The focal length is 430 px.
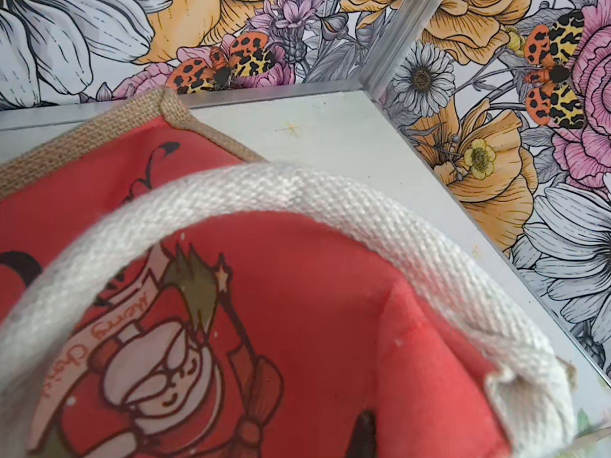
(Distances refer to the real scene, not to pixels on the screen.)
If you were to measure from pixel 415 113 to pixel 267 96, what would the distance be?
0.285 m

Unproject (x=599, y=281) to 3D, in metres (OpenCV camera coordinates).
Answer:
(0.460, 0.079, 0.606)

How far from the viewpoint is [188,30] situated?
490 mm

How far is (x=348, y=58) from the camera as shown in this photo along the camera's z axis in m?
0.713

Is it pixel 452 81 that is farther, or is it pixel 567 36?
pixel 452 81

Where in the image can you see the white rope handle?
(292,194)

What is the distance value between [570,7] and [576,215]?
0.289 meters

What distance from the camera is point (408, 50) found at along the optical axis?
728mm

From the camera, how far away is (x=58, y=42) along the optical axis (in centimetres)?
42.5

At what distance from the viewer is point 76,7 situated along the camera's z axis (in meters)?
0.407

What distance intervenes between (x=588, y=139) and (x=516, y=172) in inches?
4.75

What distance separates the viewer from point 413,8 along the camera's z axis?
26.64 inches

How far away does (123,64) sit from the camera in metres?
0.481

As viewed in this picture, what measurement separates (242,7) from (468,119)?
1.307 ft

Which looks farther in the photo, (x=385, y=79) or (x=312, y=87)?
(x=385, y=79)

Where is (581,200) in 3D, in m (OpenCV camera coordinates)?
(0.423, -0.040, 0.592)

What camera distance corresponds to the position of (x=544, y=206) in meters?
0.636

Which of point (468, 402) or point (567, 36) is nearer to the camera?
point (468, 402)
